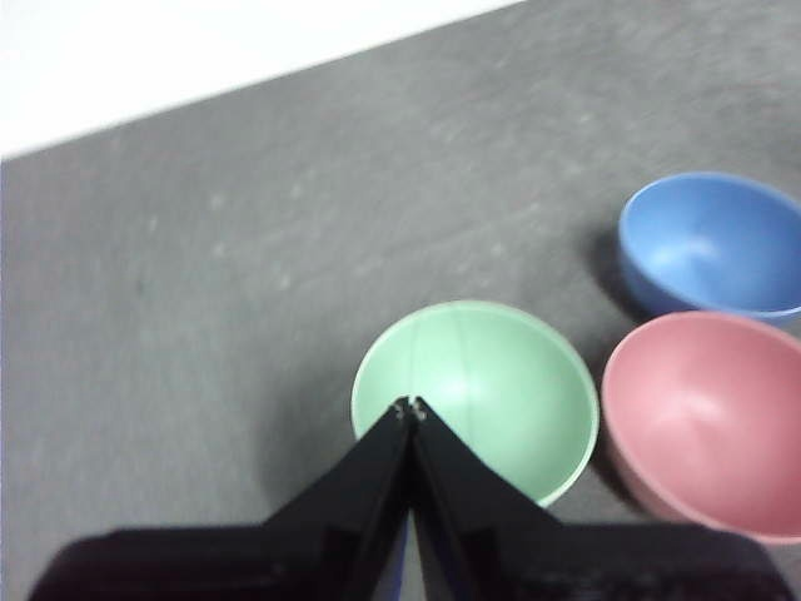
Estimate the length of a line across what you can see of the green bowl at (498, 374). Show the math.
Real span ≈ 15.0 cm
Opposite edges: (371, 347), (595, 432)
Span in the image = sqrt((595 - 371)^2 + (432 - 347)^2) = 240 px
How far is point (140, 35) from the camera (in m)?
0.651
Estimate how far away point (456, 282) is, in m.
0.515
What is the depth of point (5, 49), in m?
0.596
